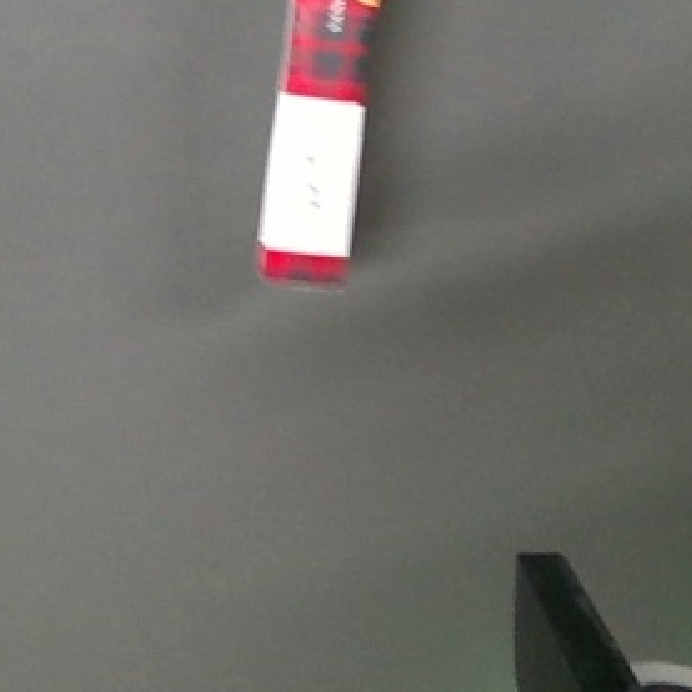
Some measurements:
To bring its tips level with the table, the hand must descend 40.4 cm.
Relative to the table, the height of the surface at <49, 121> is 0.0 cm.
